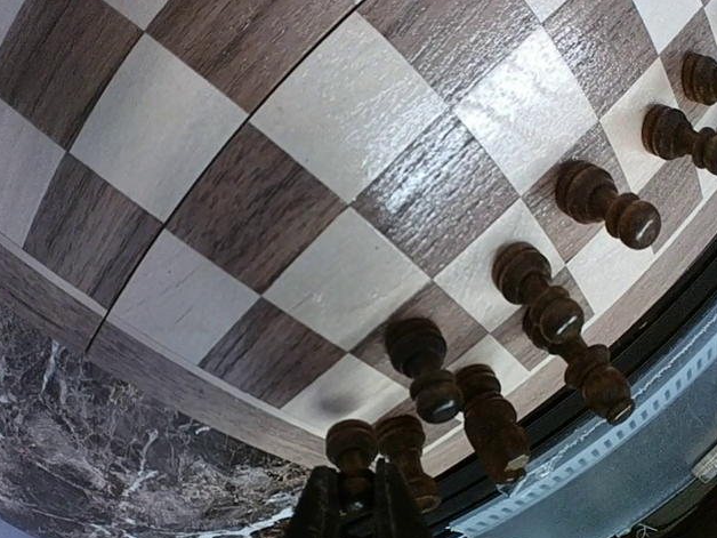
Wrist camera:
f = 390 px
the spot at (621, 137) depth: 8.6 centimeters
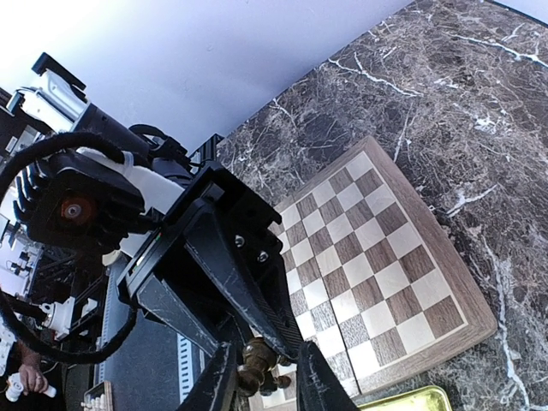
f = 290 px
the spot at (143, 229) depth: 14.3 centimeters
